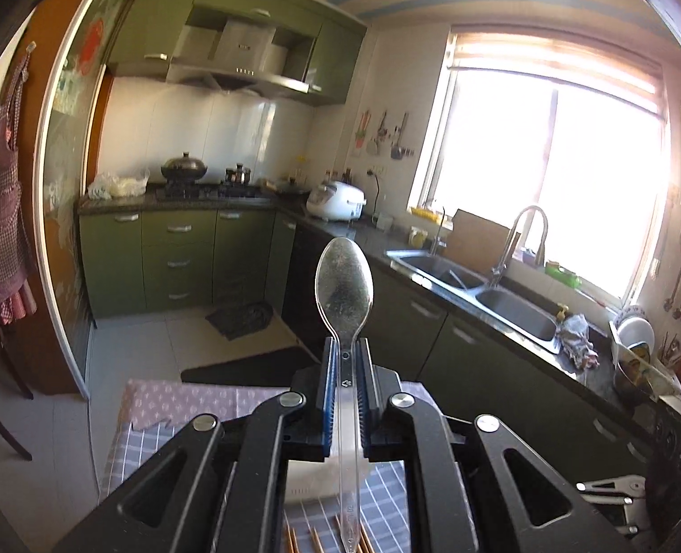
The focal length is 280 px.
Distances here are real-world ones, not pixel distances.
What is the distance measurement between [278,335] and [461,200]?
4.682 ft

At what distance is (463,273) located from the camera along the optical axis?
120.5 centimetres

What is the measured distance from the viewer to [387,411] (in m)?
0.07

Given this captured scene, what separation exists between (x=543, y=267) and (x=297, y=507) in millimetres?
1322

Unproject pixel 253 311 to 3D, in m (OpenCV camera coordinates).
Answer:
(-0.625, 0.250, 1.912)

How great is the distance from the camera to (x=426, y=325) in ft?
3.07

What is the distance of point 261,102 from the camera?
179.1 centimetres

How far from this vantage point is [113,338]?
1228 mm

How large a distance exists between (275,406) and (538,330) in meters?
1.19

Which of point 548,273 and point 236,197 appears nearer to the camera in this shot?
point 548,273

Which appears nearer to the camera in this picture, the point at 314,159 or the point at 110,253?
the point at 110,253

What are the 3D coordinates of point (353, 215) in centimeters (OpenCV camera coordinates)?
(7.7, -35.9, 158.7)

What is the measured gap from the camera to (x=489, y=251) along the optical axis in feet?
3.97

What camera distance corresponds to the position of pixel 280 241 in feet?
5.62

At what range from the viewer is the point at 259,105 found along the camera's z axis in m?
1.79

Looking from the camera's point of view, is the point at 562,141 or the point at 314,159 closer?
the point at 562,141

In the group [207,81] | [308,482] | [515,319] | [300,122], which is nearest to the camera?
[308,482]

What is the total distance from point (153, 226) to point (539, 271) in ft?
6.61

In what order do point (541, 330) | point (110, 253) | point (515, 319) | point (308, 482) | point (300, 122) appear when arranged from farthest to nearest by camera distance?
point (300, 122) > point (110, 253) > point (515, 319) > point (541, 330) > point (308, 482)

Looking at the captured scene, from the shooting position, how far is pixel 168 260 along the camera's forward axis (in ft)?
4.62

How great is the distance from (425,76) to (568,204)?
3.850 feet

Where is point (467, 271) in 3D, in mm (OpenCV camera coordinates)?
(613, -25, 1229)

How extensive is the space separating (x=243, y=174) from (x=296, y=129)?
729mm
